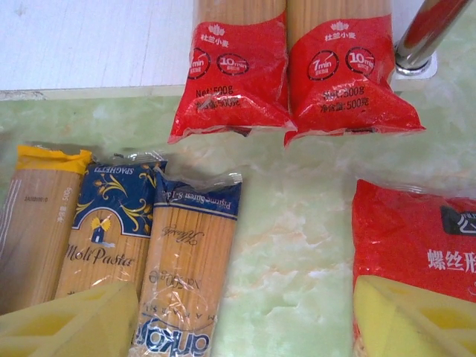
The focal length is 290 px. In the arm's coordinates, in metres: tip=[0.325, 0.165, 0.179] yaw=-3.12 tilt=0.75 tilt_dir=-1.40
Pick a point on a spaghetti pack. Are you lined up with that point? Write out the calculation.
Spaghetti pack: at (187, 268)
Going straight down, the gripper lands at: (272, 277)
Offset right in the image ≈ -0.066 m
Offset up in the image ≈ 0.009 m
Image right, in the arm's axes = (cos(yaw), sin(yaw)) = (cos(-3.12), sin(-3.12)) = (-1.000, -0.022)
Image up, in the arm's axes = (-sin(yaw), cos(yaw)) = (0.022, -1.000)
Move = offset right · image right + offset up · image up = -0.066 · (-1.000, -0.022) + 0.009 · (0.022, -1.000) = (0.066, -0.008) m
New position = tip + move = (0.325, 0.165) + (0.066, -0.008) = (0.391, 0.157) m
Length of the move = √(0.066² + (-0.008)²) = 0.066 m
Lined up (within 0.02 m)? 0.066 ≥ 0.02, so no
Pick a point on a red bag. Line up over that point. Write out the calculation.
Red bag: at (416, 238)
Going straight down, the gripper lands at: (272, 277)
Offset right in the image ≈ 0.109 m
Offset up in the image ≈ 0.026 m
Image right, in the arm's axes = (cos(yaw), sin(yaw)) = (cos(-3.12), sin(-3.12)) = (-1.000, -0.022)
Image up, in the arm's axes = (-sin(yaw), cos(yaw)) = (0.022, -1.000)
Move = offset right · image right + offset up · image up = 0.109 · (-1.000, -0.022) + 0.026 · (0.022, -1.000) = (-0.108, -0.028) m
New position = tip + move = (0.325, 0.165) + (-0.108, -0.028) = (0.217, 0.137) m
Length of the move = √((-0.108)² + (-0.028)²) = 0.112 m
Lined up to begin with (within 0.02 m)? 0.112 ≥ 0.02, so no
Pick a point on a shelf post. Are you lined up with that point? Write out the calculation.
Shelf post: at (428, 33)
Going straight down, the gripper lands at: (272, 277)
Offset right in the image ≈ 0.112 m
Offset up in the image ≈ 0.147 m
Image right, in the arm's axes = (cos(yaw), sin(yaw)) = (cos(-3.12), sin(-3.12)) = (-1.000, -0.022)
Image up, in the arm's axes = (-sin(yaw), cos(yaw)) = (0.022, -1.000)
Move = offset right · image right + offset up · image up = 0.112 · (-1.000, -0.022) + 0.147 · (0.022, -1.000) = (-0.109, -0.149) m
New position = tip + move = (0.325, 0.165) + (-0.109, -0.149) = (0.216, 0.016) m
Length of the move = √((-0.109)² + (-0.149)²) = 0.185 m
Lined up (within 0.02 m)? 0.185 ≥ 0.02, so no
